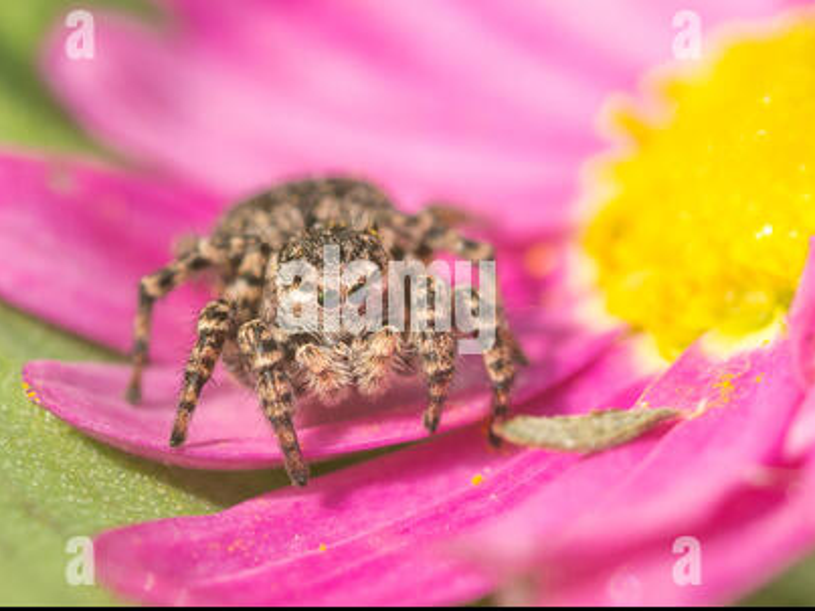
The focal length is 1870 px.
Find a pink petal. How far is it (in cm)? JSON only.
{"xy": [320, 427], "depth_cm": 3.6}
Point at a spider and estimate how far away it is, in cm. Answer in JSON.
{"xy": [302, 348], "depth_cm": 3.5}
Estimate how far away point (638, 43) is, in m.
0.050
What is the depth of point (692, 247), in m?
0.039
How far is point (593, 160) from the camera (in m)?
0.048
